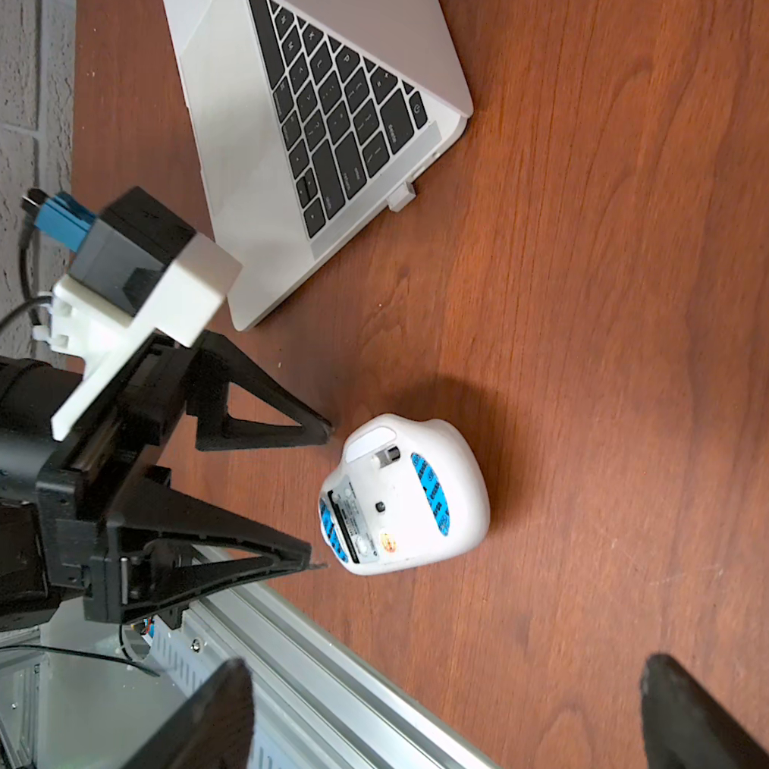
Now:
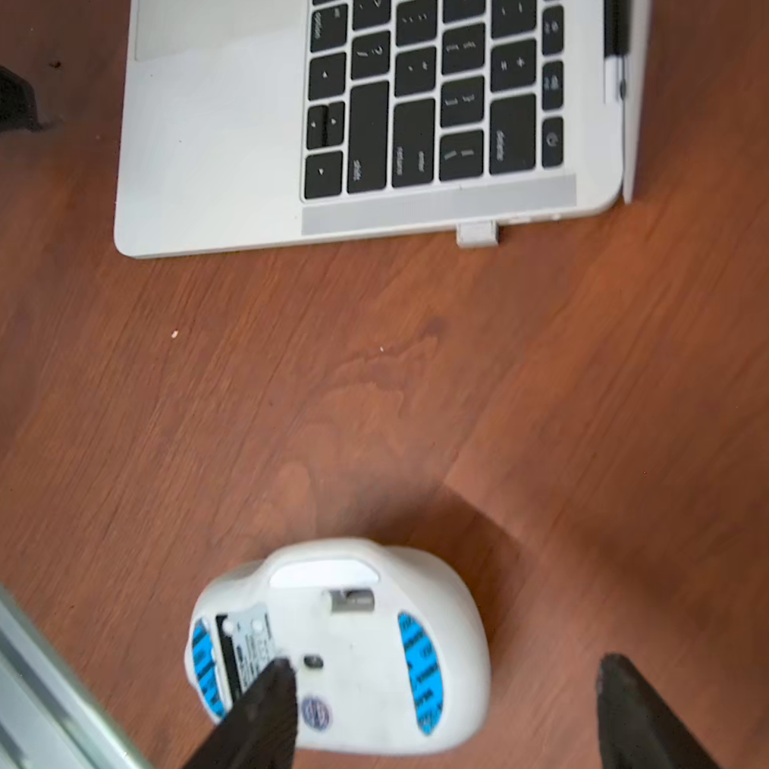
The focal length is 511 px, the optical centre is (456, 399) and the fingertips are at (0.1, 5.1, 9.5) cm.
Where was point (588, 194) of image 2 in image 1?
[446, 128]
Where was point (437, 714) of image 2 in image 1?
[447, 518]
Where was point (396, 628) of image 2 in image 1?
[412, 465]
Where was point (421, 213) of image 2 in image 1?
[367, 205]
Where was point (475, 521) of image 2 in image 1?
[464, 388]
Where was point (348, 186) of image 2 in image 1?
[328, 215]
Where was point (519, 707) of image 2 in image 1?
[533, 502]
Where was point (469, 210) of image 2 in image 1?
[390, 185]
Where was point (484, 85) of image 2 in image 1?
[373, 103]
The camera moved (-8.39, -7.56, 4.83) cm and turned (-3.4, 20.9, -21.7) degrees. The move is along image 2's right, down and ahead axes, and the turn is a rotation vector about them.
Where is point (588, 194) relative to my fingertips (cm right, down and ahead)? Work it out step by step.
In image 1: (446, 128)
Lens distortion: small
Corrected for the turn = (446, 128) rotated by (3.4, -20.9, 21.7) degrees = (370, 57)
Parallax in x = 370 − 588 = -218 px
Pixels from centre = 370 − 456 = -86 px
Depth = (focal length × move right − pixels from centre × move ahead) ÷ parallax = (511 × (-8.39) − (-86) × 4.83) ÷ (-218) = (-4287.29 − (-415.38)) ÷ (-218) = -3871.91 ÷ (-218) = 17.8 cm
Right of the camera ≈ 4.6 cm
Down from the camera ≈ -6.7 cm
From the fingertips = (right, down, depth) − fingertips = (4.6, -6.7, 17.8) − (0.1, 5.1, 9.5) = (4.5, -11.8, 8.3) cm
Between the fingers? no
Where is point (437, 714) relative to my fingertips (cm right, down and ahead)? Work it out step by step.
In image 1: (447, 518)
Lens distortion: small
Corrected for the turn = (447, 518) rotated by (3.4, -20.9, 21.7) degrees = (213, 446)
Parallax in y = 446 − 714 = -268 px
Pixels from centre = 446 − 399 = 47 px
Depth = (focal length × move down − pixels from centre × move ahead) ÷ parallax = (511 × (-7.56) − 47 × 4.83) ÷ (-268) = (-3863.16 − 227.01) ÷ (-268) = -4090.17 ÷ (-268) = 15.3 cm
Right of the camera ≈ -0.6 cm
Down from the camera ≈ 8.8 cm
From the fingertips = (right, down, depth) − fingertips = (-0.6, 8.8, 15.3) − (0.1, 5.1, 9.5) = (-0.7, 3.7, 5.8) cm
Between the fingers? no
